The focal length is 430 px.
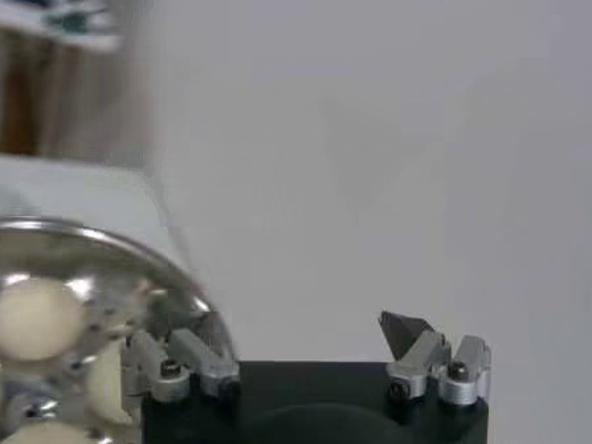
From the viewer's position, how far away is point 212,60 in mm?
741

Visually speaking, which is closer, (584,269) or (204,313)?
(584,269)

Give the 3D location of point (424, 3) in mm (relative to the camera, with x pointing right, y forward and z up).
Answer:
(123, 418, 210)

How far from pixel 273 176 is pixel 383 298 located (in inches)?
9.34

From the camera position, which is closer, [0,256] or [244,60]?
[0,256]

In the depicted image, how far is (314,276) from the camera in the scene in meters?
0.53

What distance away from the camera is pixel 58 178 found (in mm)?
758

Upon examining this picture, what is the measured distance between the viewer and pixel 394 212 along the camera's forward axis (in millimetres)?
441

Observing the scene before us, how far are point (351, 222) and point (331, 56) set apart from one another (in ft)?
0.66

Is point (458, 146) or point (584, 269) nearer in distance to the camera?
point (584, 269)

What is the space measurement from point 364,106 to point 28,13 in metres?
0.66

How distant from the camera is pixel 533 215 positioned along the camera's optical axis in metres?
0.34

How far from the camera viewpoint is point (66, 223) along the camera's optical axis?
391mm

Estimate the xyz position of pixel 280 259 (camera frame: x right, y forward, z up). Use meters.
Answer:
(-0.022, 0.581, -0.049)

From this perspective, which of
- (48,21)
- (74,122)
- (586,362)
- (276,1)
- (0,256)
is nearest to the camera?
(586,362)

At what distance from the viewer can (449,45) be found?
39.7cm

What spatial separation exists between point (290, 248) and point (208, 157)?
26.7cm

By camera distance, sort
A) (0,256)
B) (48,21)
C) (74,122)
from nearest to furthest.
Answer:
(0,256) → (48,21) → (74,122)

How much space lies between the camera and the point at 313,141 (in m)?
0.54

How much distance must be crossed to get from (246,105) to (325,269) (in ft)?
0.95

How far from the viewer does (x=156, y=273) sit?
0.40 meters

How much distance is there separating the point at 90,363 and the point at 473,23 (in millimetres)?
443

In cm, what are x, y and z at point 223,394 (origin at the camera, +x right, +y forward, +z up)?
(-2.4, 14.3, -5.7)
